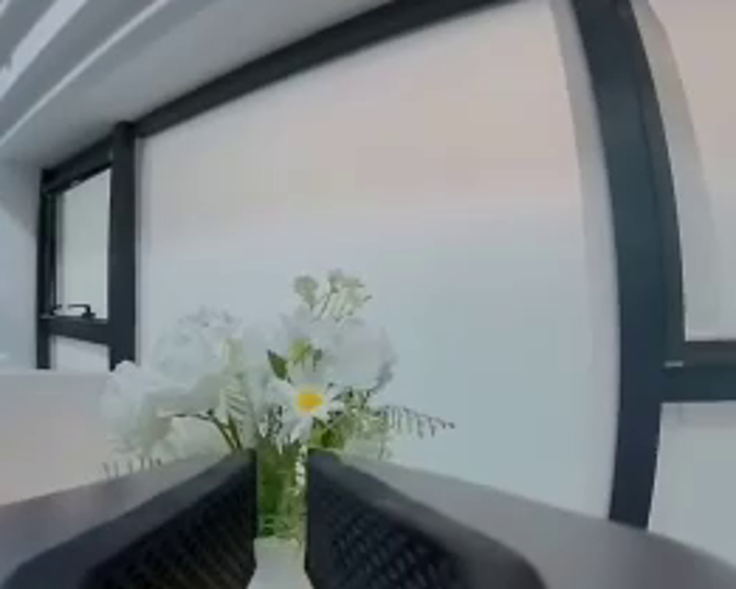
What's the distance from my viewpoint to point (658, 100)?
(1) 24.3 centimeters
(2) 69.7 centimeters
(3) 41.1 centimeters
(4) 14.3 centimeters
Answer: (2)
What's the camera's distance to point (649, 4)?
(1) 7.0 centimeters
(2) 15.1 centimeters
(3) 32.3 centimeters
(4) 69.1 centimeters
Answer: (4)
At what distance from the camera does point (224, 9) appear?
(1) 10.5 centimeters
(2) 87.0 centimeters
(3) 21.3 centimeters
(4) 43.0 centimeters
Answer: (2)
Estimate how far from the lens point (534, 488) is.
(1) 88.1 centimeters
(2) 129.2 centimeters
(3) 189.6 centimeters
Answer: (1)
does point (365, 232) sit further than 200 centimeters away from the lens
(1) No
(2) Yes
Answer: (1)
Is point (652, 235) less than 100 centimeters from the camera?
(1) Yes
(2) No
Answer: (1)
